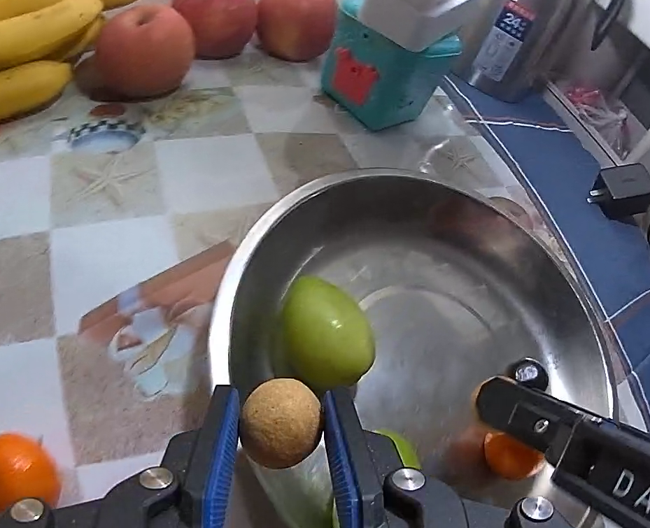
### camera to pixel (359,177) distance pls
23.7 cm

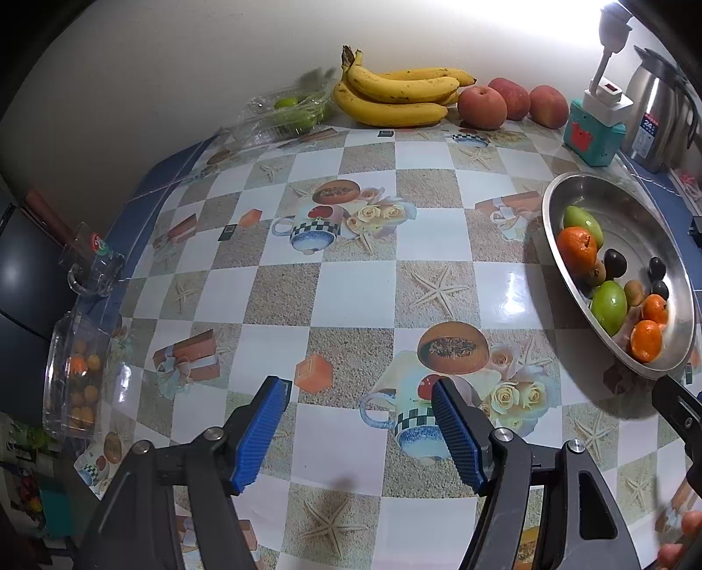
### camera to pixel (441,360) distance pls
18.4 cm

